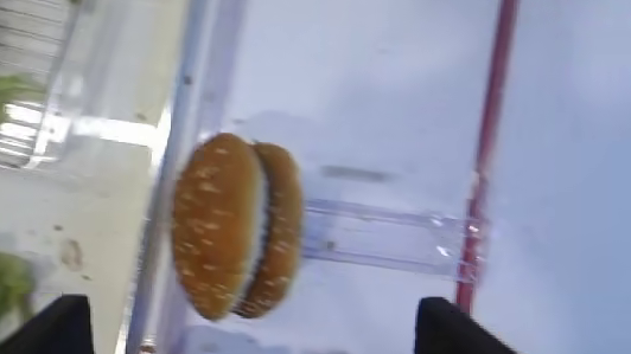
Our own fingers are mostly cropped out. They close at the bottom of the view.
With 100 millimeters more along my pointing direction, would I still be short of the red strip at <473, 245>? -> yes
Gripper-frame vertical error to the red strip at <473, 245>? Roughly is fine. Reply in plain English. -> For the arm to point straight at the red strip at <473, 245>, its up/down shift in the tool frame is 89 millimeters down.
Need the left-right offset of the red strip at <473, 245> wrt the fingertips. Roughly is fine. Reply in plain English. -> The arm's lateral step to align the jaws with the red strip at <473, 245> is 132 millimeters right.
